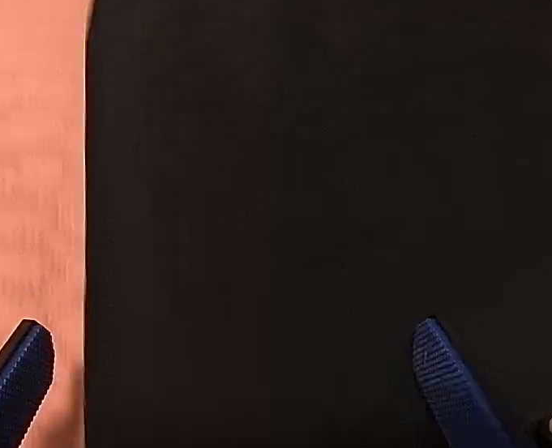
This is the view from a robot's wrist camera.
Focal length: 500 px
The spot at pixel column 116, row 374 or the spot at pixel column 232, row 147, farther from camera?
the spot at pixel column 232, row 147

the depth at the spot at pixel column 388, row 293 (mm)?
169 millimeters

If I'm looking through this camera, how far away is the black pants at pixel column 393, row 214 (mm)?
182 millimeters

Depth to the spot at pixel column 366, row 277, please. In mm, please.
171 millimeters

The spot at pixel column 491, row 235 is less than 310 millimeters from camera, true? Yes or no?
yes

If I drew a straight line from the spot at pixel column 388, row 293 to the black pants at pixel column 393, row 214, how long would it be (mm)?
31 millimeters

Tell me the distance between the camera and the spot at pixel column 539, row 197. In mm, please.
192 millimeters

